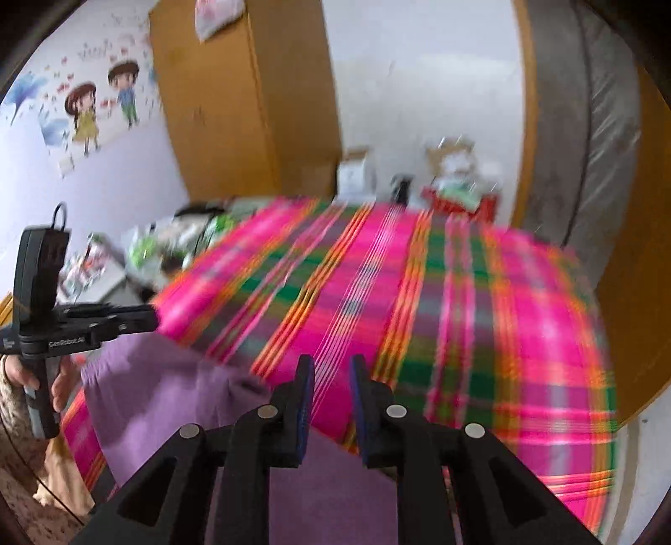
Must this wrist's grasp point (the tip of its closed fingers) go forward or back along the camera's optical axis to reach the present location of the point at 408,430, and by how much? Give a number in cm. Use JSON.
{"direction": "back", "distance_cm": 6.3}

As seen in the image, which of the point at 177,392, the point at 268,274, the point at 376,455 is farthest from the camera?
the point at 268,274

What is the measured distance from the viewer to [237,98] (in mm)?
746

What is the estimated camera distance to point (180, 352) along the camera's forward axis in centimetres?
28.6

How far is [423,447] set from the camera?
0.193ft

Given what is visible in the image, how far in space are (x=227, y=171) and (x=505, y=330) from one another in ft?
4.071

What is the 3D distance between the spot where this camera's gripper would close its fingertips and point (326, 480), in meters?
0.124

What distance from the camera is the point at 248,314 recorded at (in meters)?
0.351

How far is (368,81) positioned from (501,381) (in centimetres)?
137.0

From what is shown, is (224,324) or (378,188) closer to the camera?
(224,324)

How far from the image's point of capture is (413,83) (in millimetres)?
860

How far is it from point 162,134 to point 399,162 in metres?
1.385

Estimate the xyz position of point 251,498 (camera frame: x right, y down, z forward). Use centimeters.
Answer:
(-1.9, 4.6, 4.2)

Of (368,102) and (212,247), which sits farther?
(368,102)

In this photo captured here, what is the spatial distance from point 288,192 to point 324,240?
2.280 feet

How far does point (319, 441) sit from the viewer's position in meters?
0.196

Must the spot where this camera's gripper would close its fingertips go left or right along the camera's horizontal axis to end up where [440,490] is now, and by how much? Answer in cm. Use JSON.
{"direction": "right", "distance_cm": 2.4}

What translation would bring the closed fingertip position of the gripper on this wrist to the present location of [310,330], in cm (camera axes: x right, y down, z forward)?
(-3.0, 0.8, 18.8)

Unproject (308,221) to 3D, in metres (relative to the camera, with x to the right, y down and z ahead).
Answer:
(-0.054, -0.159, 0.545)

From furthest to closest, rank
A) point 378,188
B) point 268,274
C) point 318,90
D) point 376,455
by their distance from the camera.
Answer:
point 378,188 → point 318,90 → point 268,274 → point 376,455

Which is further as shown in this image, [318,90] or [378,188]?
[378,188]

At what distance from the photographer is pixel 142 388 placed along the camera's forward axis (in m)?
0.253

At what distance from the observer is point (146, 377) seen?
0.263 meters

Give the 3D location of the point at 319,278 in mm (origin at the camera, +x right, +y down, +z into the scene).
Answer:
(-21, -23, 388)

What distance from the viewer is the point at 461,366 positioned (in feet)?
0.819

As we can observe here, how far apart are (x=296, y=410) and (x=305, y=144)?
3.932ft
